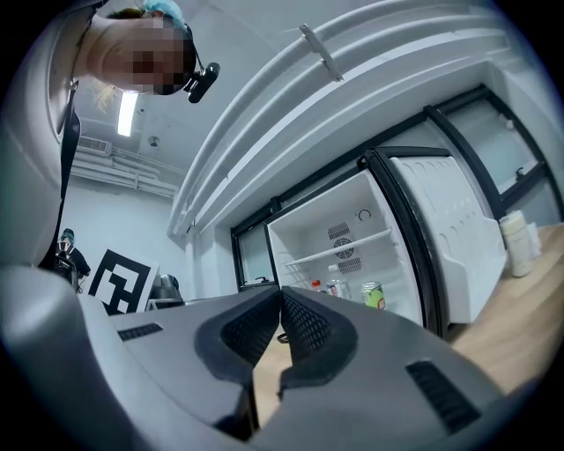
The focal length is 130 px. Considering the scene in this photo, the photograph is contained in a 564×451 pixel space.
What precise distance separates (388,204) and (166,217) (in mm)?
2974

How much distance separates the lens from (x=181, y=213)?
1673 mm

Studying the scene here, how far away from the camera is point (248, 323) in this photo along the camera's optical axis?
67mm

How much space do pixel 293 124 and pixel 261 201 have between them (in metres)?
0.82

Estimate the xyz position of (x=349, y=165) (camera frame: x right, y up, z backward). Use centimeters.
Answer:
(55.6, 48.1, -99.7)

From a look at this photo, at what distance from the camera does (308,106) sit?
2.538ft

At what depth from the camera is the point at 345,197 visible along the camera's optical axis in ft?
1.28

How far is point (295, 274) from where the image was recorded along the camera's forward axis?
19.11 inches

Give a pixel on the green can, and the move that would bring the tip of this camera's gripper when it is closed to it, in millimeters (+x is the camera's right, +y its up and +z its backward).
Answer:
(374, 295), offset (262, -151, -191)

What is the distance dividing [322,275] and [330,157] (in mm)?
935

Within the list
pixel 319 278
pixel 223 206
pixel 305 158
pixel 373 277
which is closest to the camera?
pixel 373 277

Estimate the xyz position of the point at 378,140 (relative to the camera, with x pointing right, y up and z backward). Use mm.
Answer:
(767, 660, -831)

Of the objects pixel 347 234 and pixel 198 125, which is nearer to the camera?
pixel 347 234

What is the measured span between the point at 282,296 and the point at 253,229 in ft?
5.39

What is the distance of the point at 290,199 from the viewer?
1.38 meters

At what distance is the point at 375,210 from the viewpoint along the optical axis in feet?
1.41

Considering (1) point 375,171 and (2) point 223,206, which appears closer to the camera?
(1) point 375,171

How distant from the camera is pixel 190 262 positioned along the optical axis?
180.9cm
